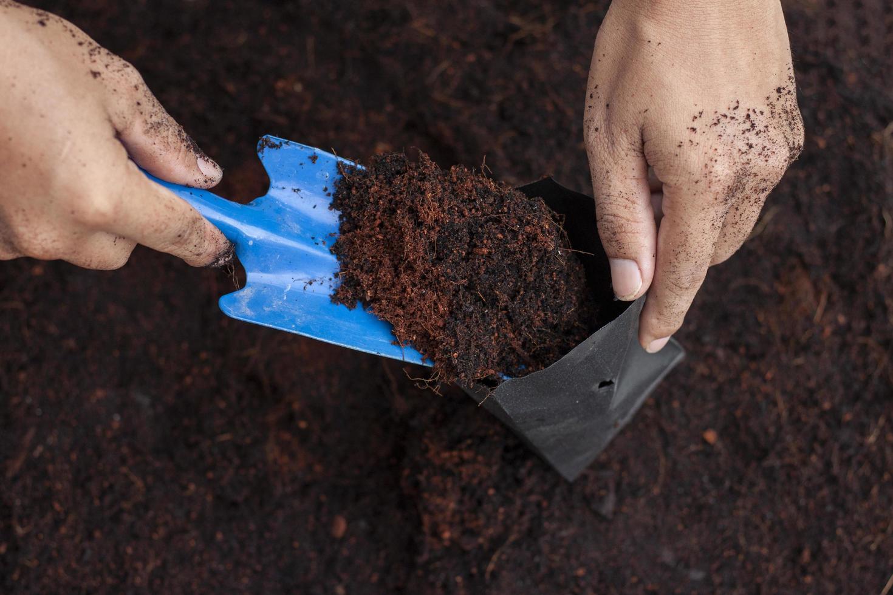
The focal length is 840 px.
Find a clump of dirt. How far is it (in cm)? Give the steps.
Location: (459, 267)
Opposite edges: (336, 188), (579, 342)
Apparent size = √((579 − 336)² + (342 − 188)²) = 288 px
True size ≈ 10.0 cm
Distance = focal length × true size / apparent size = 840 × 10.0 / 288 = 29.2 cm
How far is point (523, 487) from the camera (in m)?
0.364
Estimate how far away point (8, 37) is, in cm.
23.9
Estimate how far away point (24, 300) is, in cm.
41.1
